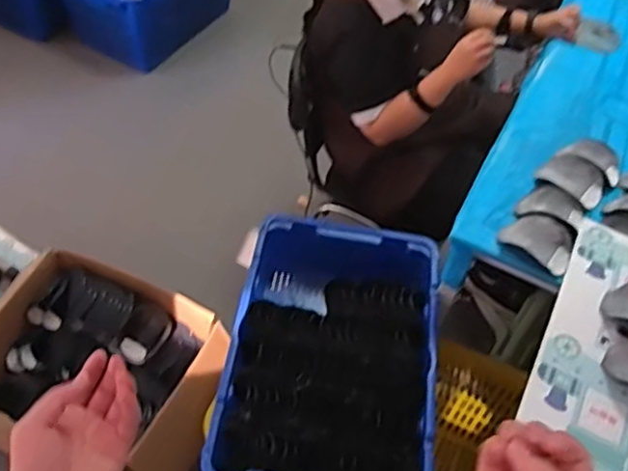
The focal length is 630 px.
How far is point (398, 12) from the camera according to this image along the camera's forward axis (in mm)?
1511

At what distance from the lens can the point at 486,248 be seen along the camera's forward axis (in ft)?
4.318

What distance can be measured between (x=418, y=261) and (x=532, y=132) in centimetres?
40.3

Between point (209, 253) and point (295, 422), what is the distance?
4.273 feet

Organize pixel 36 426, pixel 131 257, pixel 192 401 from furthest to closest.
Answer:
1. pixel 131 257
2. pixel 192 401
3. pixel 36 426

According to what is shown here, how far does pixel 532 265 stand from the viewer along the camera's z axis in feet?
4.162

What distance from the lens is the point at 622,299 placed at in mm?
1007

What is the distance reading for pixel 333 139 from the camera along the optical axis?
1.716 m

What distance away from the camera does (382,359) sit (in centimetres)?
135.0

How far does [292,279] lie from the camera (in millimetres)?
1593

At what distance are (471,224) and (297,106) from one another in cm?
64.1

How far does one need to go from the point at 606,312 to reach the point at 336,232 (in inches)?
29.22

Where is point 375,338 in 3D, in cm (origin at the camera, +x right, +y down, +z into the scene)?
(13.5, 22.5, 138.7)

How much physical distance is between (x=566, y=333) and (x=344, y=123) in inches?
35.01

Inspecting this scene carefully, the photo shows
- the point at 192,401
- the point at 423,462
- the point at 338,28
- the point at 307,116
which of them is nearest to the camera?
the point at 423,462

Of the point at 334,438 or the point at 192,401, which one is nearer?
the point at 334,438

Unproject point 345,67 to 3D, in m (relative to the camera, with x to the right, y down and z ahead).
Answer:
(0.078, -0.417, 1.595)

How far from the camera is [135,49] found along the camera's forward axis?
8.288ft

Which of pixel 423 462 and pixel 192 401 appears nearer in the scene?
pixel 423 462

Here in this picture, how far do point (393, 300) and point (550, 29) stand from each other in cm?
91.5

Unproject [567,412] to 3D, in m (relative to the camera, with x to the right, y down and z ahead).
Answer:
(0.357, 0.250, 0.899)

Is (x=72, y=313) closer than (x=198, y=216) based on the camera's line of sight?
Yes

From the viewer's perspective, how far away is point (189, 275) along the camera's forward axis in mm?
2458
